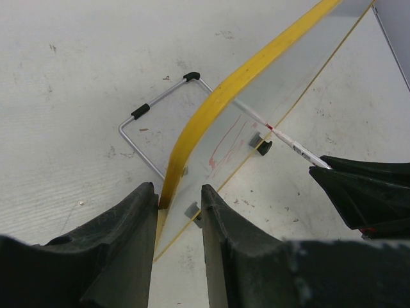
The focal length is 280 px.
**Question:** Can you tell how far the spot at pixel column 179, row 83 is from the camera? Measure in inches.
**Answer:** Estimated at 16.3in.

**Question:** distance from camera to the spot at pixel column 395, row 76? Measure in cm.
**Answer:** 72.2cm.

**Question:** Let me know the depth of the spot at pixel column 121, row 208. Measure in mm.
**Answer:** 101mm, roughly.

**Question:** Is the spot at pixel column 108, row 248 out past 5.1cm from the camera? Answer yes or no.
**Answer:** yes

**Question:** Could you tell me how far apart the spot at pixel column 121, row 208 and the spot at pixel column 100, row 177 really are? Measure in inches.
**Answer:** That's roughly 9.7in.

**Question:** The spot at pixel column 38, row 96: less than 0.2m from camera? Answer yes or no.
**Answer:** no

